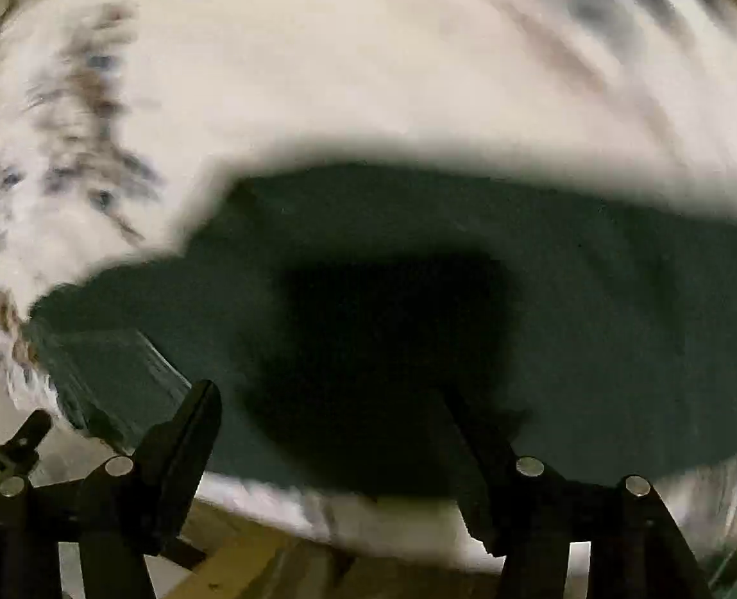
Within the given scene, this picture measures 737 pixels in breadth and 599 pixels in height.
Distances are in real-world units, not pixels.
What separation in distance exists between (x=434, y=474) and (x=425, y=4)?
12.2 cm

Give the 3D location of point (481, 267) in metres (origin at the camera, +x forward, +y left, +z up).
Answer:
(0.083, -0.025, 0.007)

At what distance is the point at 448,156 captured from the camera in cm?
7.3

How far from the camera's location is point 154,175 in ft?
0.31

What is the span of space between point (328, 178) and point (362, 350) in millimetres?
44

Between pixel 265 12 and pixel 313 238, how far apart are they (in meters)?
0.06

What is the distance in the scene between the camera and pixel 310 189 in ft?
0.28

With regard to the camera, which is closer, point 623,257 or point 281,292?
point 623,257

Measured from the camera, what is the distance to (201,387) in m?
0.10

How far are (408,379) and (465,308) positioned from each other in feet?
0.08

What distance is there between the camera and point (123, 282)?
11.4 centimetres

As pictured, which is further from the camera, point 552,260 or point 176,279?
point 176,279

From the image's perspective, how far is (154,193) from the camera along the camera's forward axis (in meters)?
0.10

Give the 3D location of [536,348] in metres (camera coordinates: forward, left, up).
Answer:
(0.087, -0.040, -0.012)

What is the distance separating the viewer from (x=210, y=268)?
4.03 inches

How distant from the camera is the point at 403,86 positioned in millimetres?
69

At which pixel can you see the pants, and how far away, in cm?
(582,298), 7.9 cm
